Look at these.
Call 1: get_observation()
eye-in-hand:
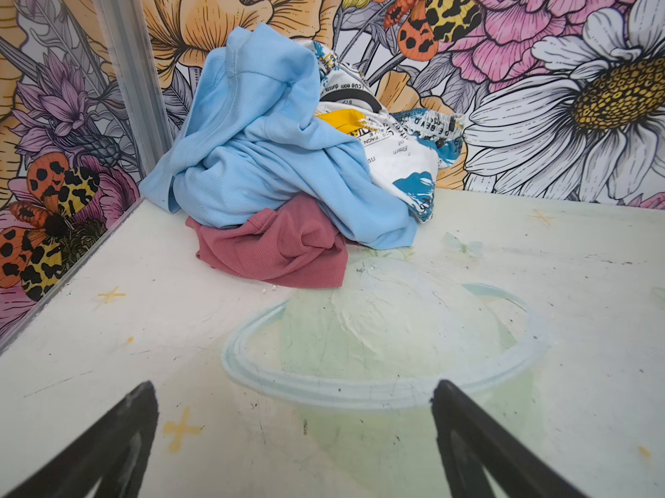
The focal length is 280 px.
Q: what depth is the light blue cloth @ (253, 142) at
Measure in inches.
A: 9.7 in
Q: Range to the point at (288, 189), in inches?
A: 10.0 in
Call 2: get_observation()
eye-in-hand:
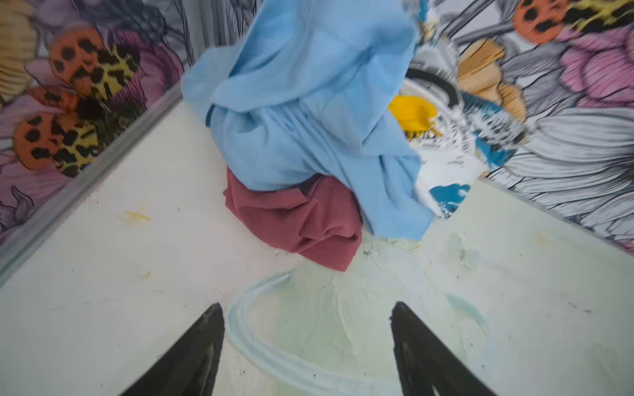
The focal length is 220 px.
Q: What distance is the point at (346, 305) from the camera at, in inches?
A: 8.8 in
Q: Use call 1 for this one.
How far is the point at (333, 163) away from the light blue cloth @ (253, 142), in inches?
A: 3.0 in
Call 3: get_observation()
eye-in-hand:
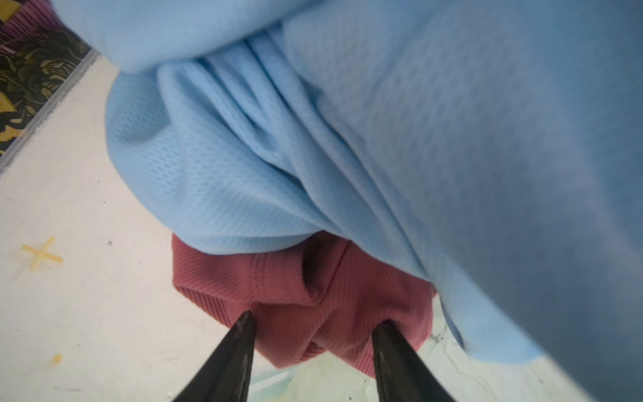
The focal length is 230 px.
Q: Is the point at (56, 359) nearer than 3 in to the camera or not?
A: nope
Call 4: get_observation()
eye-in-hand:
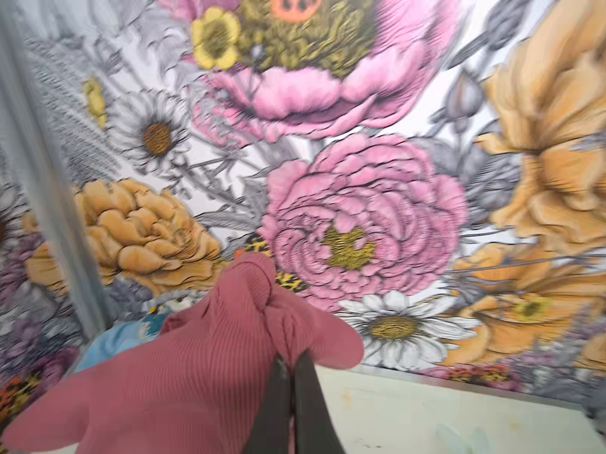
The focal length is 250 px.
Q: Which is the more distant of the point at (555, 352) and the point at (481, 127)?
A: the point at (555, 352)
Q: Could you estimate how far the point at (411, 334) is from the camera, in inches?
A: 22.4 in
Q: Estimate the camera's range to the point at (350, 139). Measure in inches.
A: 14.4 in
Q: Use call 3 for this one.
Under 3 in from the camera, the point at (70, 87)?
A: nope
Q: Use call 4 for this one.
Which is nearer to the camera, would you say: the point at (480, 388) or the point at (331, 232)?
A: the point at (331, 232)
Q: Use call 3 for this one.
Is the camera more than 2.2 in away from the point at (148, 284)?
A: yep
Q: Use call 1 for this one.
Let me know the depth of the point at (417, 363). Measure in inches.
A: 9.1 in
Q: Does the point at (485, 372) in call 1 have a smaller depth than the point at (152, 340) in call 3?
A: nope
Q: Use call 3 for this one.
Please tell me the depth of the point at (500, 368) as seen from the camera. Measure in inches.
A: 5.9 in
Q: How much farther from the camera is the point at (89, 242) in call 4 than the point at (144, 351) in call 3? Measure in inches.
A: 13.6 in
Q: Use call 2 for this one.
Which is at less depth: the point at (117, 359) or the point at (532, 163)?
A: the point at (117, 359)
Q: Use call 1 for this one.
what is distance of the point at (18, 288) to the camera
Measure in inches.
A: 9.4 in
